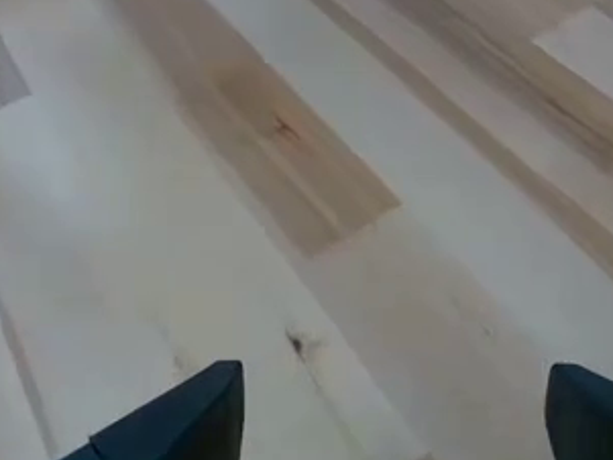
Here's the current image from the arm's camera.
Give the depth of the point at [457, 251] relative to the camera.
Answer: The point at [457, 251] is at a depth of 21.0 centimetres.
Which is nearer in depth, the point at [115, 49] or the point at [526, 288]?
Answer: Depth-wise, of the point at [115, 49] and the point at [526, 288], the nearer is the point at [526, 288].
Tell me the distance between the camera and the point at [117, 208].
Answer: The point at [117, 208] appears at a camera distance of 24.7 centimetres.
